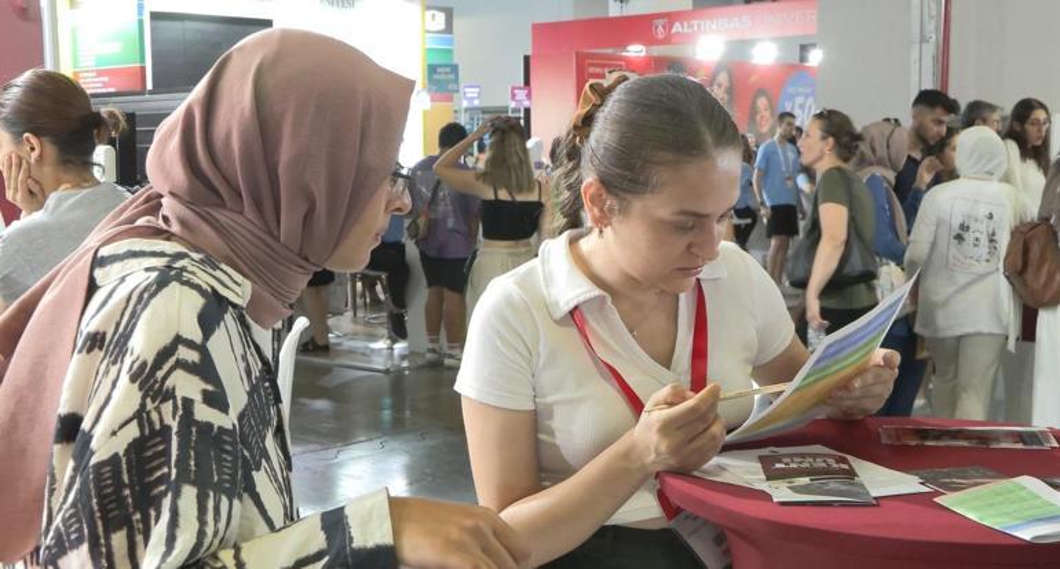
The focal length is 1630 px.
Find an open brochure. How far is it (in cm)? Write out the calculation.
Location: (825, 372)
Opposite edges: (727, 444), (916, 280)
Apparent span = √((916 - 727)² + (444 - 280)²) = 250 px
True span ≈ 35.4 cm
Depth = focal length · true span / apparent span = 1630 · 35.4 / 250 = 230.8 cm
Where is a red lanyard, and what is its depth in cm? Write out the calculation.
Location: (633, 397)
Opposite edges: (666, 518), (697, 278)
Apparent span = √((697 - 666)² + (518 - 278)²) = 242 px
True span ≈ 36.7 cm
Depth = focal length · true span / apparent span = 1630 · 36.7 / 242 = 247.2 cm
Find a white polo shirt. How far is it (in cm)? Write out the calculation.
Location: (577, 383)
Opposite edges: (459, 378), (792, 325)
Apparent span = √((792 - 459)² + (378 - 325)²) = 337 px
True span ≈ 50.3 cm
Depth = focal length · true span / apparent span = 1630 · 50.3 / 337 = 243.3 cm
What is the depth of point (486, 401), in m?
2.384
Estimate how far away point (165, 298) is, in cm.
175.8
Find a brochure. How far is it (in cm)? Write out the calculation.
Location: (757, 481)
Opposite edges: (697, 470), (928, 489)
Apparent span = √((928 - 697)² + (489 - 470)²) = 232 px
True span ≈ 31.8 cm
Depth = focal length · true span / apparent span = 1630 · 31.8 / 232 = 223.4 cm
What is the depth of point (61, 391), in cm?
177.5
